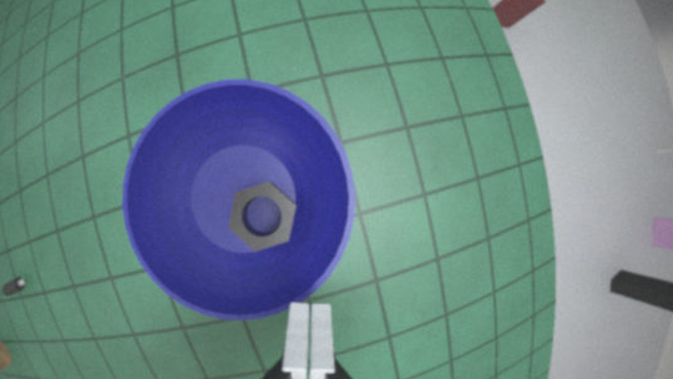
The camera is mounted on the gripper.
### How far away from the viewer does the bowl near column 201, row 186 sit?
Approximately 15.6 centimeters.

### Please report the distance between the lens and the surface at column 573, row 301.
Approximately 128.2 centimeters.

### is the surface at column 258, row 365 more distant from the lens than the nut near column 246, row 232
Reply YES or NO.
YES.

### Length of the straight line joining the nut near column 246, row 232 and the plug near column 14, row 286?
Approximately 23.3 centimeters.

### Please tell me whether the surface at column 182, row 13 or the surface at column 343, row 235 is farther from the camera.
The surface at column 182, row 13.

### how about the plug near column 14, row 286, is it farther than 7 centimeters from the camera
Reply YES or NO.
YES.

### In this picture, how far from the camera is the surface at column 271, row 203?
Approximately 16.2 centimeters.

### Hey, which is nearer the camera, the surface at column 602, row 298 or the surface at column 94, row 318?
The surface at column 94, row 318.

